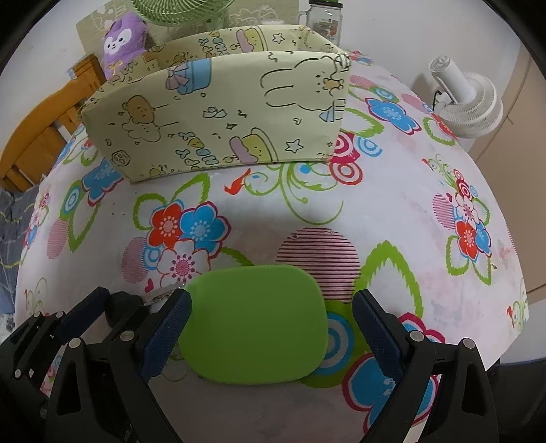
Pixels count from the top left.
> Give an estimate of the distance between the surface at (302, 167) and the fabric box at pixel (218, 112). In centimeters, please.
8.4 cm
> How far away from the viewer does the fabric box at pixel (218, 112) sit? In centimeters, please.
11.5 cm
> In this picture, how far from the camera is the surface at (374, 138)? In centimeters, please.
18.7 cm
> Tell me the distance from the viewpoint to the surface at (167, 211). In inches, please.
6.2 in
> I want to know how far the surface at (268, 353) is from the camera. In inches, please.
4.1 in
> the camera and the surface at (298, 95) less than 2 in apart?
no
